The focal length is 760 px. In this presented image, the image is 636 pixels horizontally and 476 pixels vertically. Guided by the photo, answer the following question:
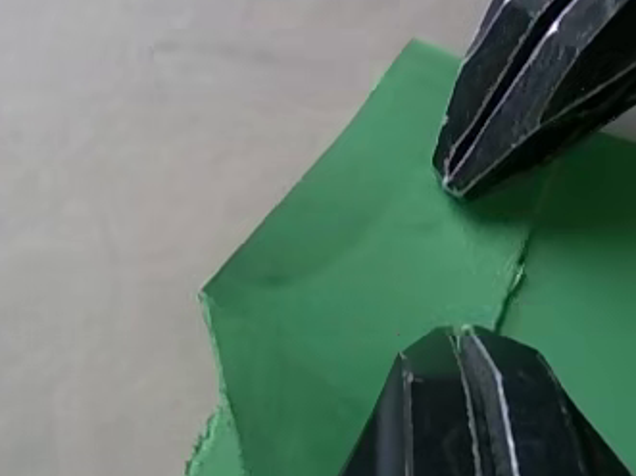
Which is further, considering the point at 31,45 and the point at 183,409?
the point at 31,45

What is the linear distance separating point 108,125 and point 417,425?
92 millimetres

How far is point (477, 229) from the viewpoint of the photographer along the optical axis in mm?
125

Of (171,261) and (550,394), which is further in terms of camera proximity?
(171,261)

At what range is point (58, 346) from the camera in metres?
0.113

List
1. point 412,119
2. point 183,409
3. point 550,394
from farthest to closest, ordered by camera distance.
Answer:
point 412,119
point 183,409
point 550,394

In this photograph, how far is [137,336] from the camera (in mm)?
114

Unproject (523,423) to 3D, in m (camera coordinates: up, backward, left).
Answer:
(-0.017, -0.066, -0.019)

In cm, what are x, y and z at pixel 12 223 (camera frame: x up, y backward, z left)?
(0.2, -12.6, 4.8)

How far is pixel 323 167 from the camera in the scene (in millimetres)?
133

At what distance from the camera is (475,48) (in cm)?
12.9

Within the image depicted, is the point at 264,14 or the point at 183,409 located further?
the point at 264,14

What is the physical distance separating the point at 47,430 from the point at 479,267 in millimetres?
68

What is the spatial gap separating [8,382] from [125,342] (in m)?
0.017

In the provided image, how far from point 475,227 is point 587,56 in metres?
0.032

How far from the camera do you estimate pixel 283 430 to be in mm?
102

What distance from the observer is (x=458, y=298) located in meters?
0.116

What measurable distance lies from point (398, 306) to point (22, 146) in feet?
0.230

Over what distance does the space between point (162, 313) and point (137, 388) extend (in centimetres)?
1.3

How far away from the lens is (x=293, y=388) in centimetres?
10.6

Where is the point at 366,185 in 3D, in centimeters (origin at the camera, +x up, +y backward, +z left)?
(0.9, -13.0, -0.8)

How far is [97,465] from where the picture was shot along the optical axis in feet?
0.336

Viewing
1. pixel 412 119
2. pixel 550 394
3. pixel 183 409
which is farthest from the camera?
pixel 412 119
